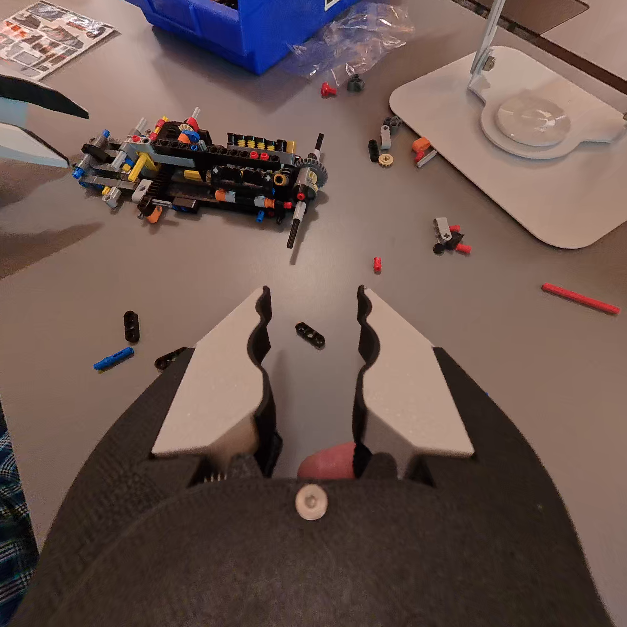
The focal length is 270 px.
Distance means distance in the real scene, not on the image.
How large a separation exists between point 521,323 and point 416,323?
0.234ft

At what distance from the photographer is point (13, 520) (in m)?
0.173

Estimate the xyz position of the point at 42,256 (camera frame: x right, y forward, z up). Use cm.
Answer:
(-21.7, 21.7, 4.5)

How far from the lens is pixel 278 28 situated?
275 millimetres

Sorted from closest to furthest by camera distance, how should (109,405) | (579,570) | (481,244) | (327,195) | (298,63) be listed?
(579,570), (109,405), (481,244), (327,195), (298,63)

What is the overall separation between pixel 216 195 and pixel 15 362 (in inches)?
7.17

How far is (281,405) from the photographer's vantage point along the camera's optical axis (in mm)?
170

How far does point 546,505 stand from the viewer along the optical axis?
52mm

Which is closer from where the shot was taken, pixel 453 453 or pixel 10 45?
pixel 453 453

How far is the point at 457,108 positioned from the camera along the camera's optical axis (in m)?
0.261

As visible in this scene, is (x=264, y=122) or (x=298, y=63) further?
(x=298, y=63)

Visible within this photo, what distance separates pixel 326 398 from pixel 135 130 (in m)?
0.256

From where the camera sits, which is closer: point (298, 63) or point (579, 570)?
point (579, 570)

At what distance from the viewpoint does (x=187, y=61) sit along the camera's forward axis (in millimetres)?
310

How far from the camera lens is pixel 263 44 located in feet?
0.893

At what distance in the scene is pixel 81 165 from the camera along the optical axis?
230 mm

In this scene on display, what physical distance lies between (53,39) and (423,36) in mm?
444

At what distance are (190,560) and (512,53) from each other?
463 mm

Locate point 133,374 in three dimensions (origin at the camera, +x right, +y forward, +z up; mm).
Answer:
(-120, 180, -41)

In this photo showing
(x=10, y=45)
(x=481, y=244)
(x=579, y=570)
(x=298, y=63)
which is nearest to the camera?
(x=579, y=570)

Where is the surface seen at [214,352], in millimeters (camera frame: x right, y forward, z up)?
(-33, 89, -13)

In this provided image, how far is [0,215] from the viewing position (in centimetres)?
23.4

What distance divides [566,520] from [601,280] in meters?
0.224
